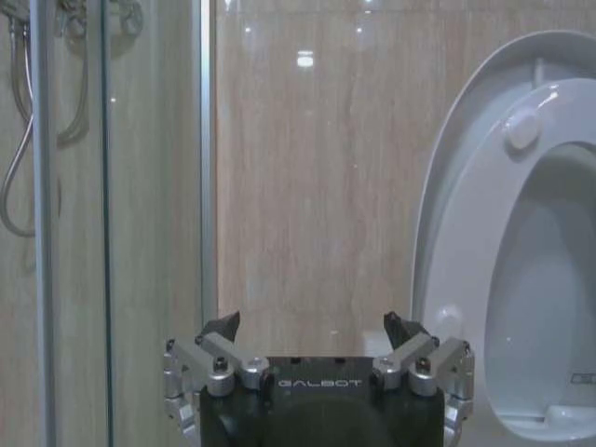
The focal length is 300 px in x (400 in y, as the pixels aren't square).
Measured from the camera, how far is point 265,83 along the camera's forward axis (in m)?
0.770

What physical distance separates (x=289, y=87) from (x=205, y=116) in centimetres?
21.5

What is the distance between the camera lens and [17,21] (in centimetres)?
76.1

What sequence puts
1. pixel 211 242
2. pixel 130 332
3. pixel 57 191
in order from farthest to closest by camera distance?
pixel 211 242 → pixel 130 332 → pixel 57 191

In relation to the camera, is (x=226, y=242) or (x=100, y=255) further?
(x=226, y=242)

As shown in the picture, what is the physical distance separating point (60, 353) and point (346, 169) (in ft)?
2.029

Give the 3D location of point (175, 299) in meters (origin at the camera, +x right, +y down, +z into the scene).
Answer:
(-0.252, 0.111, 0.619)

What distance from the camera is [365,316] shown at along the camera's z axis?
755 millimetres

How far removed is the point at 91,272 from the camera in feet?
1.203

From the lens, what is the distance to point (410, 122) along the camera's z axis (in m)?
0.772

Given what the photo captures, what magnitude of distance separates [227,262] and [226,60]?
0.381 metres

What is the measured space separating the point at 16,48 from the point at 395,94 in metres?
0.966

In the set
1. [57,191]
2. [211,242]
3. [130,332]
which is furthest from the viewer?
[211,242]

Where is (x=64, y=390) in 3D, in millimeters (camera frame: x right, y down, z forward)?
(-260, 137, 336)

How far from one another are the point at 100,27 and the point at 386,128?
61.2 centimetres

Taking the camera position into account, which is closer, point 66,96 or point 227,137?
point 66,96

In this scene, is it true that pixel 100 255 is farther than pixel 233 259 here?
No

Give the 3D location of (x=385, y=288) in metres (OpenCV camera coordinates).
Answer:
(0.215, 0.116, 0.759)

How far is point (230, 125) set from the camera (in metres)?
0.766

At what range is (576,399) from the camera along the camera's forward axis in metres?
0.437

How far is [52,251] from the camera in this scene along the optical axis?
32.2cm

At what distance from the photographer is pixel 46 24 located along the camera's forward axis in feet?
1.136

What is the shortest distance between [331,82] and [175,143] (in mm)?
395
